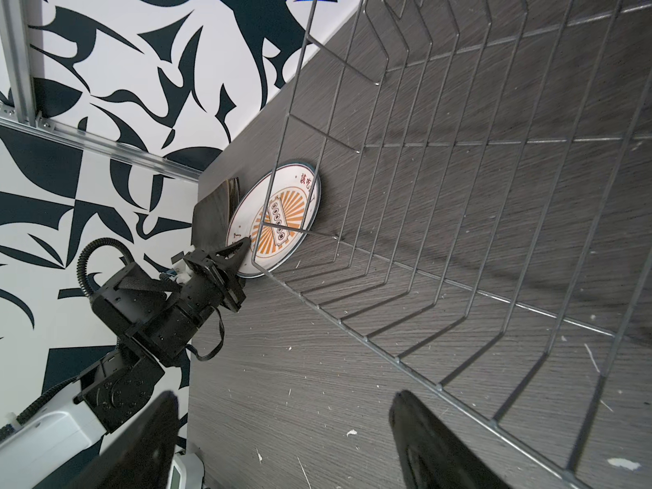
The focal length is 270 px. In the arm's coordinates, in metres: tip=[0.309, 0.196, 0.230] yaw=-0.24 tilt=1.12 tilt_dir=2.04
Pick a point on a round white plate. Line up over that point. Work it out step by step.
Round white plate: pixel (294, 179)
Spot straight below the gripper: (500, 362)
Error right in the picture ~ -0.226 m
Error up in the picture ~ 0.247 m
Picture right, in the arm's axes = (cos(yaw), sin(yaw)) = (cos(-0.24), sin(-0.24)) = (0.971, -0.238)
Picture up, in the arm's axes = (-sin(yaw), cos(yaw)) = (0.238, 0.971)
Move = error right * picture right + error up * picture up = -0.226 * (0.971, -0.238) + 0.247 * (0.238, 0.971) = (-0.161, 0.294) m
Target = tip + move = (0.309, 0.196) + (-0.161, 0.294) = (0.148, 0.490) m
Length of the move = sqrt((-0.161)**2 + 0.294**2) = 0.335 m
Already lined up (within 0.02 m)? 0.335 >= 0.02, so no
